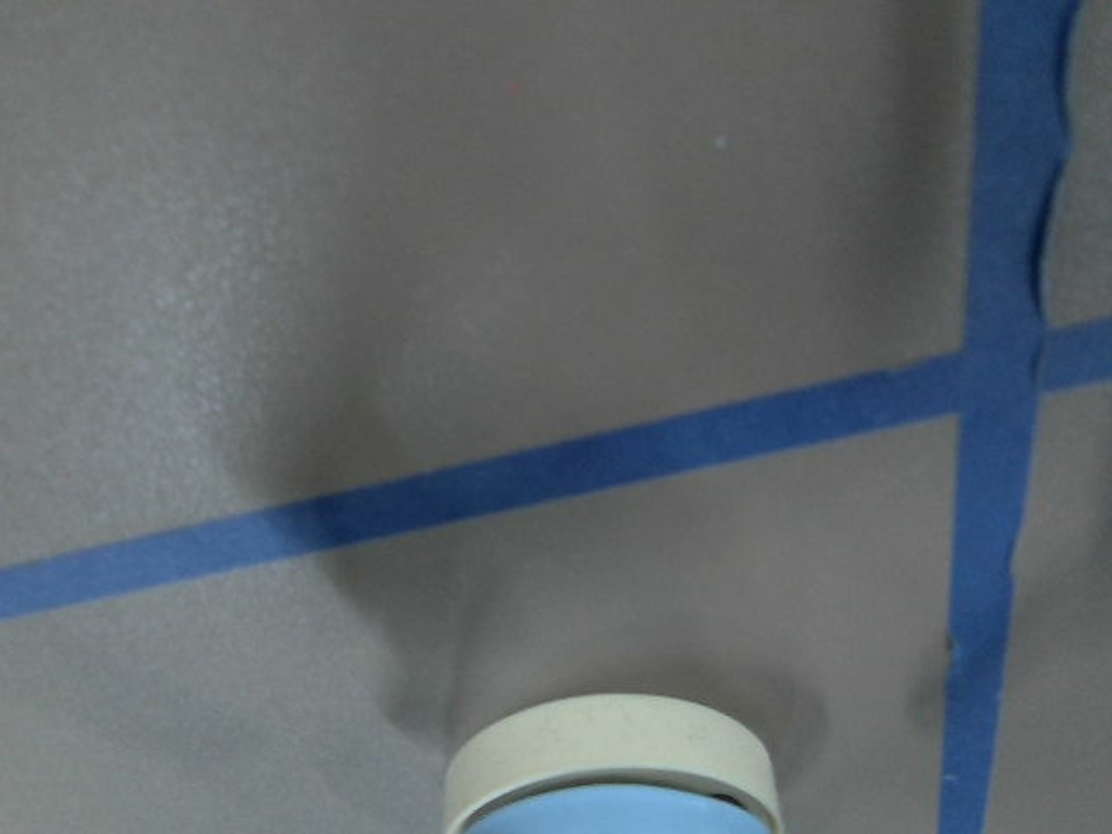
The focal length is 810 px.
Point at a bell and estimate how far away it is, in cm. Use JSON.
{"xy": [610, 765], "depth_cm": 13.9}
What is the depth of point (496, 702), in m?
0.159
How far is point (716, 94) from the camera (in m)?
0.090
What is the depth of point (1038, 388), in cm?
11.7
